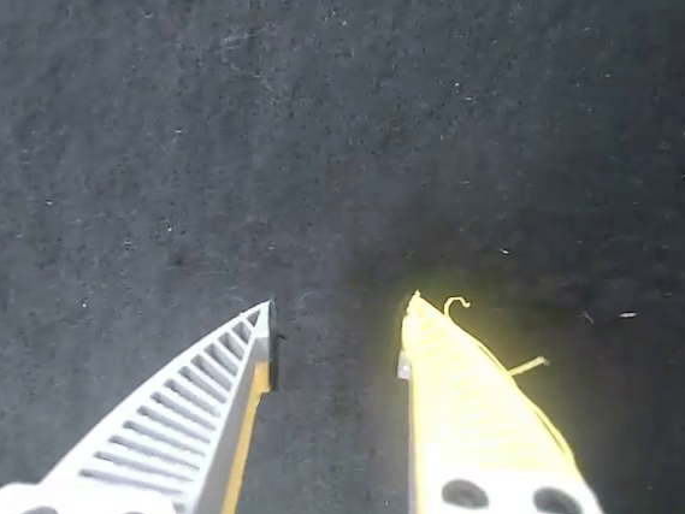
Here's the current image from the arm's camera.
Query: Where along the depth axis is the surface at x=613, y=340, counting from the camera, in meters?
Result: 0.152 meters
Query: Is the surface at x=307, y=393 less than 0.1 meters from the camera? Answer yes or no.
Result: no
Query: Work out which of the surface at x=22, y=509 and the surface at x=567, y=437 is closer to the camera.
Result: the surface at x=22, y=509
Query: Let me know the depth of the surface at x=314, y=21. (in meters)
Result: 0.147 meters
